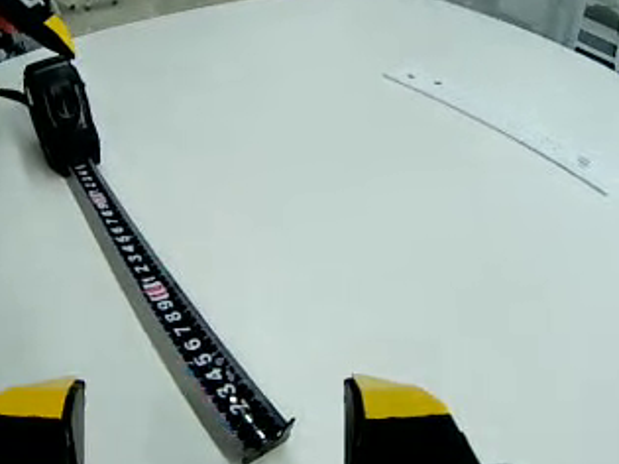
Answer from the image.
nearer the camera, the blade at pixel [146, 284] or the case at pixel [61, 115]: the blade
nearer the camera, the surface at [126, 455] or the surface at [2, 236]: the surface at [126, 455]
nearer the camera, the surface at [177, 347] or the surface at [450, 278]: the surface at [177, 347]
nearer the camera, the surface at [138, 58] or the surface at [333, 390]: the surface at [333, 390]
